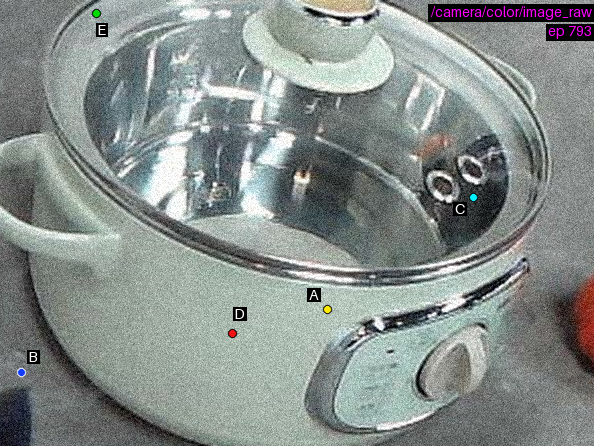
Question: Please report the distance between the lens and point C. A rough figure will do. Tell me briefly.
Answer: Maybe 19 inches.

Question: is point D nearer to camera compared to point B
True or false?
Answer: true

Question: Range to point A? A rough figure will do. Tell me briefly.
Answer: Depth: 14 inches.

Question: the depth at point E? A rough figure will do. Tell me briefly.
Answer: 18 inches, roughly.

